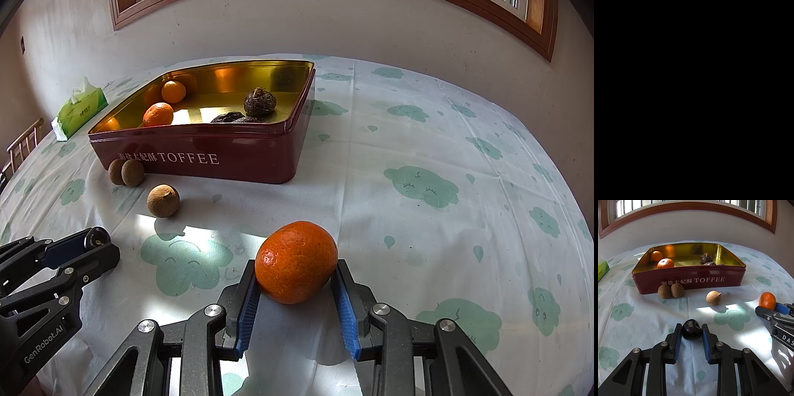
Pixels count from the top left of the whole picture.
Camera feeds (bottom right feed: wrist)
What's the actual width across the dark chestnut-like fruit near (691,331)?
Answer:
approximately 2.4 cm
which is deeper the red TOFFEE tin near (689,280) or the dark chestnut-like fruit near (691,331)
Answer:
the red TOFFEE tin
